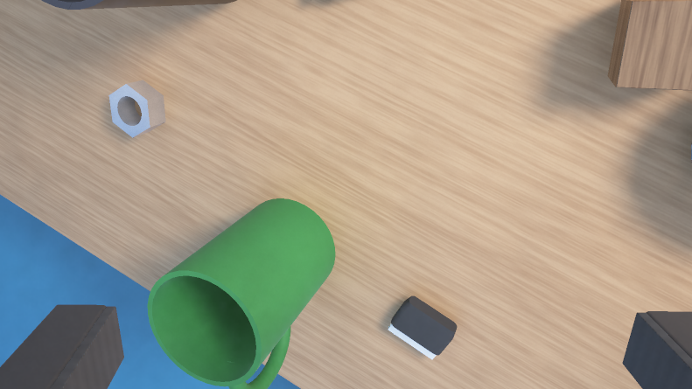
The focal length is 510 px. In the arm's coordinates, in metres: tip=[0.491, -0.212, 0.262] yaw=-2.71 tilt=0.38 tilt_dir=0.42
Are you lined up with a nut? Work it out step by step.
Nut: pixel (129, 111)
Going straight down, the gripper lands at: (485, 112)
Gap right in the image ≈ -0.237 m
Gap up in the image ≈ -0.021 m
Image right, in the arm's axes = (cos(yaw), sin(yaw)) = (cos(-2.71), sin(-2.71)) = (-0.908, -0.418)
Image up, in the arm's axes = (-sin(yaw), cos(yaw)) = (0.418, -0.908)
Move = gap right × image right + gap up × image up = -0.237 × (-0.908, -0.418) + (-0.021) × (0.418, -0.908) = (0.206, 0.118) m
New position = tip + move = (0.491, -0.212) + (0.206, 0.118) = (0.697, -0.094) m
Length of the move = √(0.206² + 0.118²) = 0.237 m
Lined up (within 0.02 m)? 0.237 ≥ 0.02, so no
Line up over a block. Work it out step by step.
Block: pixel (653, 45)
Going straight down, the gripper lands at: (485, 112)
Gap right in the image ≈ 0.064 m
Gap up in the image ≈ 0.040 m
Image right, in the arm's axes = (cos(yaw), sin(yaw)) = (cos(-2.71), sin(-2.71)) = (-0.908, -0.418)
Image up, in the arm's axes = (-sin(yaw), cos(yaw)) = (0.418, -0.908)
Move = gap right × image right + gap up × image up = 0.064 × (-0.908, -0.418) + 0.040 × (0.418, -0.908) = (-0.041, -0.063) m
New position = tip + move = (0.491, -0.212) + (-0.041, -0.063) = (0.450, -0.275) m
Length of the move = √((-0.041)² + (-0.063)²) = 0.075 m
Lined up before the move (within 0.02 m)? 0.075 ≥ 0.02, so no
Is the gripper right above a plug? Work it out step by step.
Plug: pixel (422, 327)
Going straight down, the gripper lands at: (485, 112)
Gap right in the image ≈ -0.020 m
Gap up in the image ≈ -0.137 m
Image right, in the arm's axes = (cos(yaw), sin(yaw)) = (cos(-2.71), sin(-2.71)) = (-0.908, -0.418)
Image up, in the arm's axes = (-sin(yaw), cos(yaw)) = (0.418, -0.908)
Move = gap right × image right + gap up × image up = -0.020 × (-0.908, -0.418) + (-0.137) × (0.418, -0.908) = (-0.039, 0.133) m
New position = tip + move = (0.491, -0.212) + (-0.039, 0.133) = (0.452, -0.079) m
Length of the move = √((-0.039)² + 0.133²) = 0.139 m
Lined up (within 0.02 m)? 0.139 ≥ 0.02, so no
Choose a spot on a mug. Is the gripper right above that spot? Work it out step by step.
Mug: pixel (262, 283)
Going straight down, the gripper lands at: (485, 112)
Gap right in the image ≈ -0.093 m
Gap up in the image ≈ -0.082 m
Image right, in the arm's axes = (cos(yaw), sin(yaw)) = (cos(-2.71), sin(-2.71)) = (-0.908, -0.418)
Image up, in the arm's axes = (-sin(yaw), cos(yaw)) = (0.418, -0.908)
Move = gap right × image right + gap up × image up = -0.093 × (-0.908, -0.418) + (-0.082) × (0.418, -0.908) = (0.050, 0.113) m
New position = tip + move = (0.491, -0.212) + (0.050, 0.113) = (0.541, -0.099) m
Length of the move = √(0.050² + 0.113²) = 0.124 m
Lined up (within 0.02 m)? 0.124 ≥ 0.02, so no
